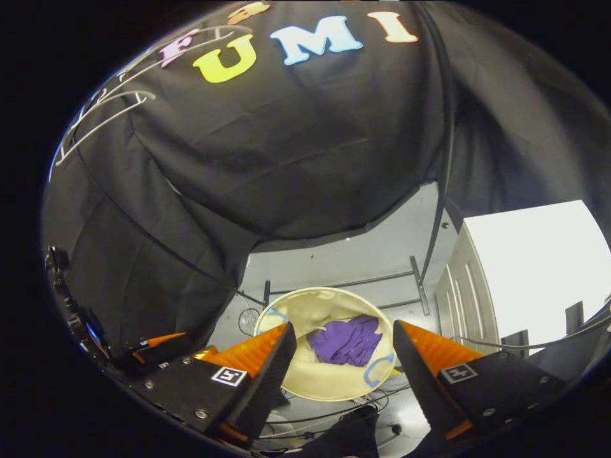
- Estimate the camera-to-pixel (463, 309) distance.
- 15 inches
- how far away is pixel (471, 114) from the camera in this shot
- 23 inches
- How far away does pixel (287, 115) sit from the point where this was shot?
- 32 inches
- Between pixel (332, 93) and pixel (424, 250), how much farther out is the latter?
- 7 inches
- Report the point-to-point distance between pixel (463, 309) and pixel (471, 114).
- 39 inches
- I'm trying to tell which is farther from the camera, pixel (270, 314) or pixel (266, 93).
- pixel (266, 93)
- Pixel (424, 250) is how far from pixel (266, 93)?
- 47 inches
